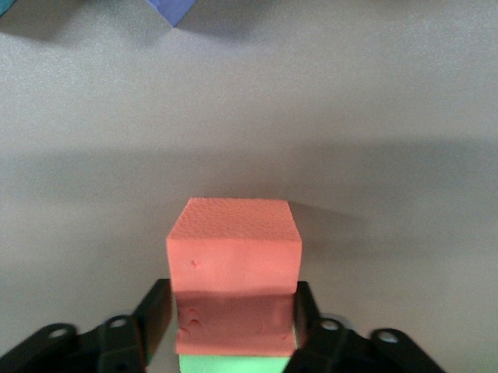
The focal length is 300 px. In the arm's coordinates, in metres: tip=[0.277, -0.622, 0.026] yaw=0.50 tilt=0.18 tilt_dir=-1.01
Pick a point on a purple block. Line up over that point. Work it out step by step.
Purple block: pixel (170, 13)
Where the gripper would land: (232, 303)
Gap right in the picture ≈ -0.027 m
Gap up in the picture ≈ 0.149 m
Picture right, in the arm's axes = (cos(yaw), sin(yaw)) = (cos(0.50), sin(0.50)) = (0.878, 0.479)
Picture up, in the arm's axes = (-sin(yaw), cos(yaw)) = (-0.479, 0.878)
Move = gap right * picture right + gap up * picture up = -0.027 * (0.878, 0.479) + 0.149 * (-0.479, 0.878) = (-0.095, 0.118) m
Target = tip + move = (0.277, -0.622) + (-0.095, 0.118) = (0.182, -0.504) m
Distance to move = sqrt((-0.095)^2 + 0.118^2) = 0.151 m
Lined up before the move (within 0.02 m)? 0.151 >= 0.02, so no
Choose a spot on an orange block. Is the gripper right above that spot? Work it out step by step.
Orange block: pixel (234, 249)
Where the gripper would land: (232, 303)
Gap right in the picture ≈ 0.004 m
Gap up in the picture ≈ 0.045 m
Picture right, in the arm's axes = (cos(yaw), sin(yaw)) = (cos(0.50), sin(0.50)) = (0.878, 0.479)
Picture up, in the arm's axes = (-sin(yaw), cos(yaw)) = (-0.479, 0.878)
Move = gap right * picture right + gap up * picture up = 0.004 * (0.878, 0.479) + 0.045 * (-0.479, 0.878) = (-0.018, 0.041) m
Target = tip + move = (0.277, -0.622) + (-0.018, 0.041) = (0.259, -0.581) m
Distance to move = sqrt((-0.018)^2 + 0.041^2) = 0.045 m
Lined up (within 0.02 m)? 0.045 >= 0.02, so no
